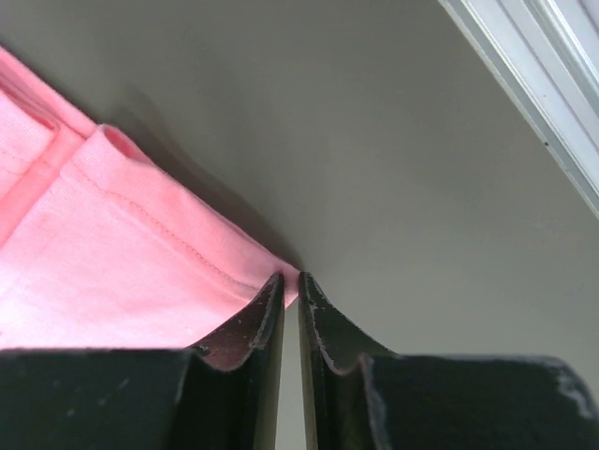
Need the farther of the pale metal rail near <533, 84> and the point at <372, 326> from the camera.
The point at <372, 326> is the farther one.

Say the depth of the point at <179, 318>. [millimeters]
Depth: 150 mm.

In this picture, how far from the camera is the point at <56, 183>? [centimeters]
Looks like 12.5 cm.

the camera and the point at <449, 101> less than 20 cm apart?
Yep.

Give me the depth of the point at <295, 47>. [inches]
Depth: 4.9 in.

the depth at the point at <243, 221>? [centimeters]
About 14.4 cm from the camera.

